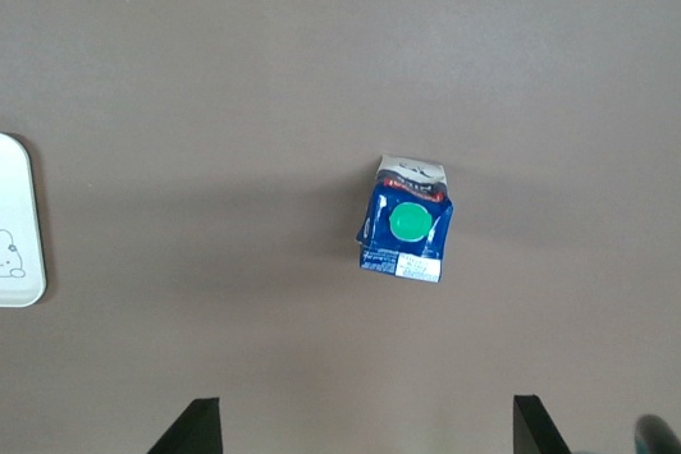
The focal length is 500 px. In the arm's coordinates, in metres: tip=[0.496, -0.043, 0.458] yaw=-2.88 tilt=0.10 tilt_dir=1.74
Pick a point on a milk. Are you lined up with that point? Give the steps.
Milk: at (405, 235)
Going straight down, the gripper lands at: (386, 229)
Gap right in the picture ≈ 0.015 m
Gap up in the picture ≈ -0.005 m
Picture right, in the arm's axes = (cos(yaw), sin(yaw)) = (cos(-2.88), sin(-2.88)) = (-0.966, -0.259)
Picture up, in the arm's axes = (-sin(yaw), cos(yaw)) = (0.259, -0.966)
Move = gap right × picture right + gap up × picture up = 0.015 × (-0.966, -0.259) + (-0.005) × (0.259, -0.966) = (-0.016, 0.001) m
Target = tip + move = (0.496, -0.043) + (-0.016, 0.001) = (0.480, -0.042) m
Length of the move = √((-0.016)² + 0.001²) = 0.016 m
Lined up (within 0.02 m)? 0.016 < 0.02, so yes
